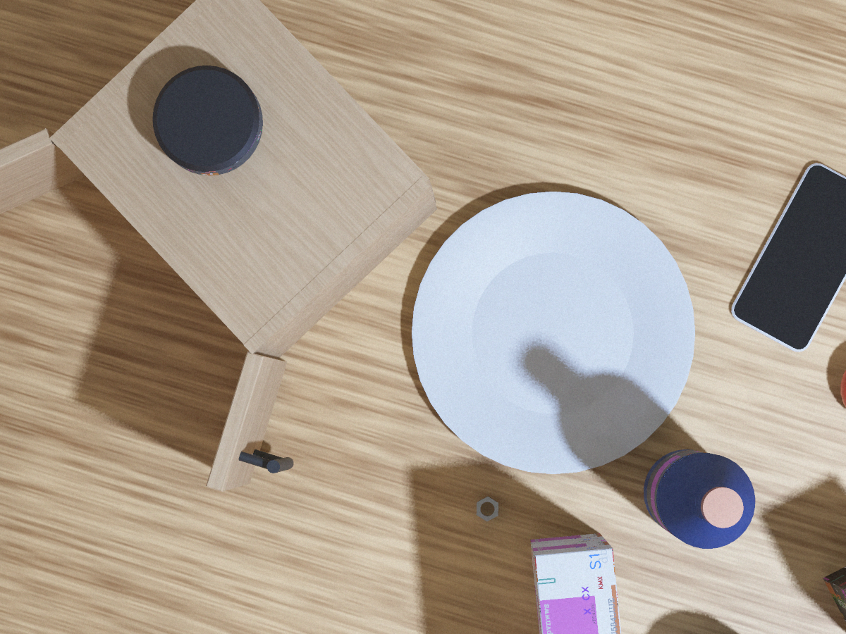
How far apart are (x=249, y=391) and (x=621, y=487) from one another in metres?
0.373

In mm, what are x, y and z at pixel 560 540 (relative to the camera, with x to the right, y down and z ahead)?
(119, 193, 1811)

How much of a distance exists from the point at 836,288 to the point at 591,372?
8.98 inches

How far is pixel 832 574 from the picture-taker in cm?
184.5

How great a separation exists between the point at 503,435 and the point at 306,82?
0.373m

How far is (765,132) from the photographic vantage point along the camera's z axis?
6.150 feet

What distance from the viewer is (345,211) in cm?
169.1

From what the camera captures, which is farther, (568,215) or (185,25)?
(568,215)

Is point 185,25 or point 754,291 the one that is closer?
point 185,25

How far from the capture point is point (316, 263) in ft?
5.544

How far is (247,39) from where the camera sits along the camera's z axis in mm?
1700

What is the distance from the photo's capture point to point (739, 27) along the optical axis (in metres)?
1.880

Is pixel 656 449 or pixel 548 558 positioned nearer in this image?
pixel 548 558

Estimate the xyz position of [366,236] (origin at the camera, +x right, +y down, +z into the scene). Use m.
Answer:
(-0.045, -0.065, 1.689)

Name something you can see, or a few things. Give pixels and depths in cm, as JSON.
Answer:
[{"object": "phone", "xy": [799, 263], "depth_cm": 186.0}, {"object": "nut", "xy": [481, 514], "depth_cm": 185.8}]

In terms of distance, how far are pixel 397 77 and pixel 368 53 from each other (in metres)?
0.034

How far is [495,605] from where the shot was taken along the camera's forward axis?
1864 mm

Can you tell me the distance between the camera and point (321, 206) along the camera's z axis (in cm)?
169.2
